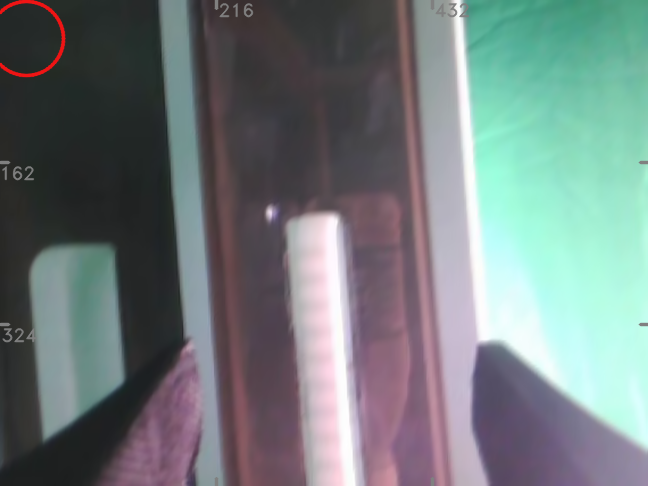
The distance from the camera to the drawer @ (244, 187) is 205 mm.
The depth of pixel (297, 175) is 200 mm.
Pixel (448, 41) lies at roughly 182 mm from the camera.
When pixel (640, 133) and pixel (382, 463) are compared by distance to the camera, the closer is pixel (382, 463).
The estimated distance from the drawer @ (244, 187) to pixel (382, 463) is 108 mm.
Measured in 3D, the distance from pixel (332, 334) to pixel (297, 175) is 58 mm.
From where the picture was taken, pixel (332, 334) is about 196 mm away.
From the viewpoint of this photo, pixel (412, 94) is 189 mm away.
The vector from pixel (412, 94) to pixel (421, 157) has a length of 22 mm.
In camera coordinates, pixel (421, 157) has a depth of 189 mm.
